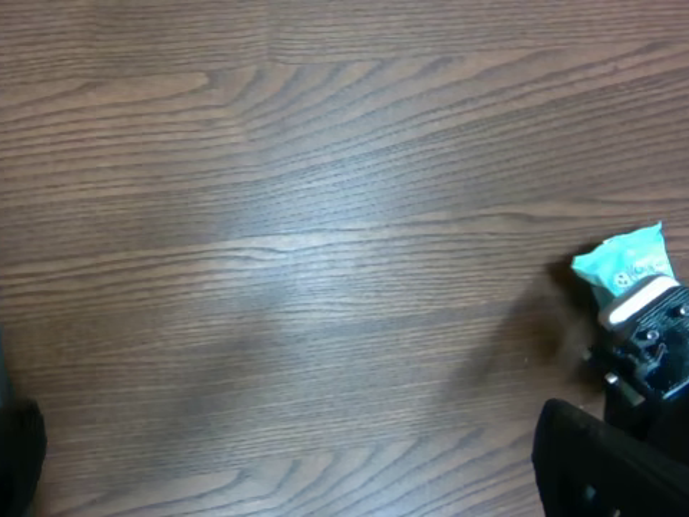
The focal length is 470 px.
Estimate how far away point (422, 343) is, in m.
0.346
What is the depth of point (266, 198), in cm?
33.5
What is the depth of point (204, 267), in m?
0.329
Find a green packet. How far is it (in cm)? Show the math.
Pixel: (629, 257)
Opposite edges: (587, 281), (664, 247)
Size in pixels = sqrt((664 - 587)**2 + (281 - 247)**2) = 84 px
Physical size ~ 6.3 cm
Distance from the camera = focal length * physical size / size in pixels = 470 * 6.3 / 84 = 35.2 cm
